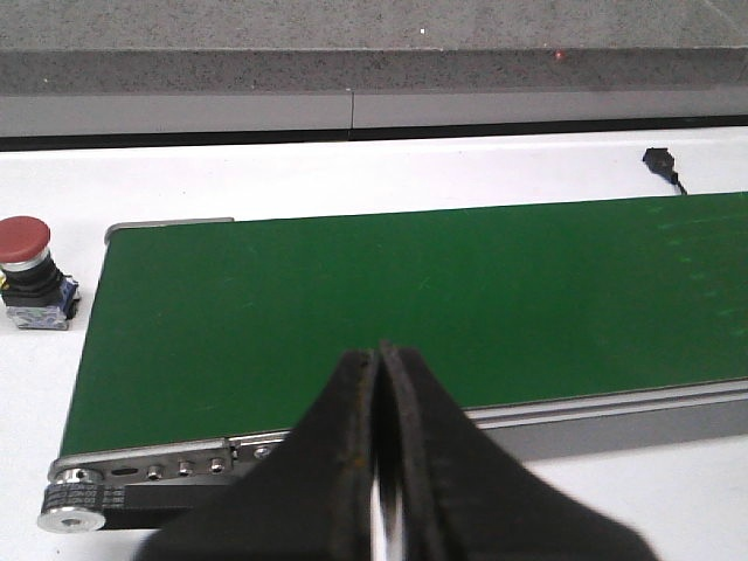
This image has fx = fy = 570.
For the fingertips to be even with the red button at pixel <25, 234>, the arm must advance 9.5 in.
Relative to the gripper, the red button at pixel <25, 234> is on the left.
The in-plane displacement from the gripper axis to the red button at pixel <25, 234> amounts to 8.2 in to the left and 1.5 in down.
